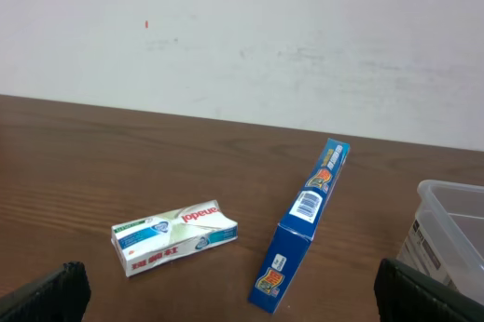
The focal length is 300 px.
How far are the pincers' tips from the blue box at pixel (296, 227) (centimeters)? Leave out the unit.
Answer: 12.7
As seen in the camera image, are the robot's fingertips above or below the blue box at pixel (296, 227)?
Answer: Below
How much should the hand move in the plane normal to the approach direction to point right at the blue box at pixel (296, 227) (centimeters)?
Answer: right by 5.0, down by 5.8
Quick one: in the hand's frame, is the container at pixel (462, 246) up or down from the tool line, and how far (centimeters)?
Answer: down by 7.5
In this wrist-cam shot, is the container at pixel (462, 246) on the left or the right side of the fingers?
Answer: right
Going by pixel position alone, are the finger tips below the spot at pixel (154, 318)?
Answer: No
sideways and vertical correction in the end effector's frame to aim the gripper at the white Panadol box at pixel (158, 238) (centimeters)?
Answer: left by 6.3, down by 11.3
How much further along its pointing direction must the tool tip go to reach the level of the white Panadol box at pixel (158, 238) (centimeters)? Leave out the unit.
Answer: 15.6
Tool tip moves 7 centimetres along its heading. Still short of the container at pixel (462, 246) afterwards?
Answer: Yes
